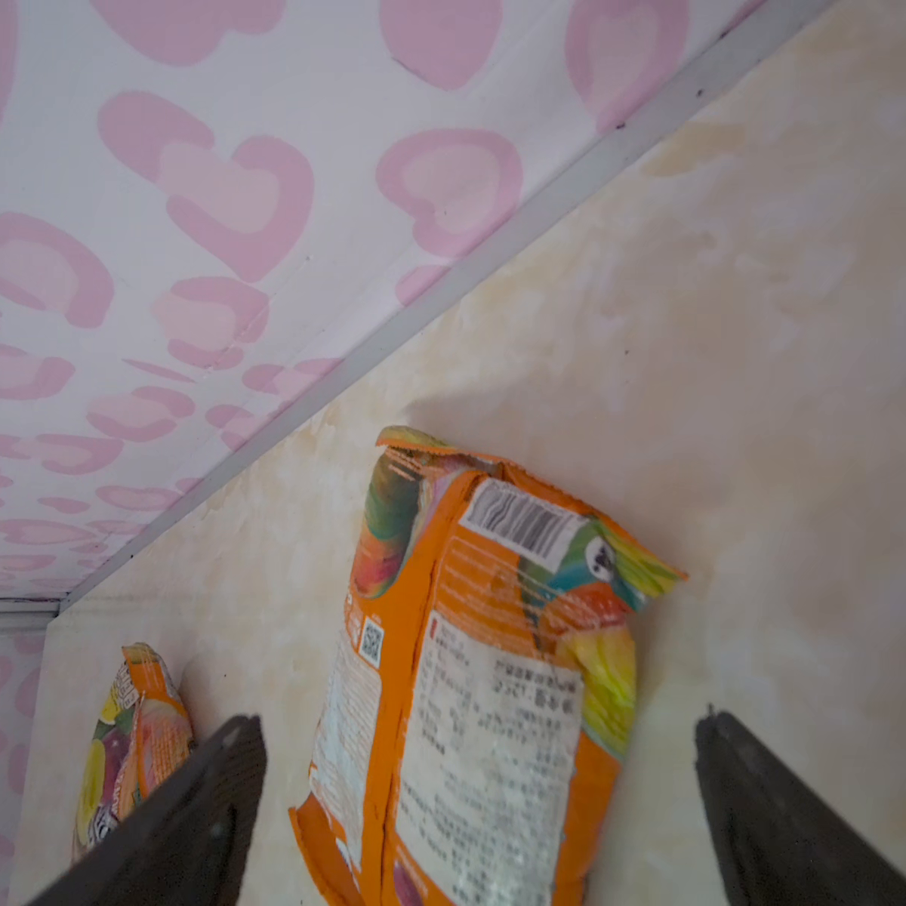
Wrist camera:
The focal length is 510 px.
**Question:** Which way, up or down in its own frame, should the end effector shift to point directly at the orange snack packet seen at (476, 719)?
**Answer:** Down.

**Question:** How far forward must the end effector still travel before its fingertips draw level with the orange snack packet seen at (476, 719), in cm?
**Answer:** Approx. 2 cm.

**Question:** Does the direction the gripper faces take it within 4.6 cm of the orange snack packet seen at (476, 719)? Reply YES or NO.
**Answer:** YES.

